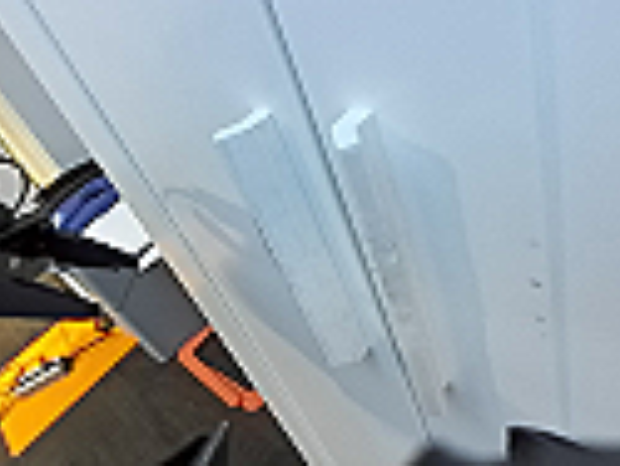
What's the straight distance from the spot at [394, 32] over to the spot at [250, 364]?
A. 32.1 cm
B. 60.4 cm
B. 60.4 cm
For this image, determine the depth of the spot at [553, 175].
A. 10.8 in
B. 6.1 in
B. 6.1 in
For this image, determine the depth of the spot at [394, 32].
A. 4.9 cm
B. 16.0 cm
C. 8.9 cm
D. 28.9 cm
B. 16.0 cm
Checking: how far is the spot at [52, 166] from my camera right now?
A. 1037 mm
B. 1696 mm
B. 1696 mm
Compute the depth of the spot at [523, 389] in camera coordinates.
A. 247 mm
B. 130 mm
A. 247 mm
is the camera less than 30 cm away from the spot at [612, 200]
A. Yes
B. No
A. Yes
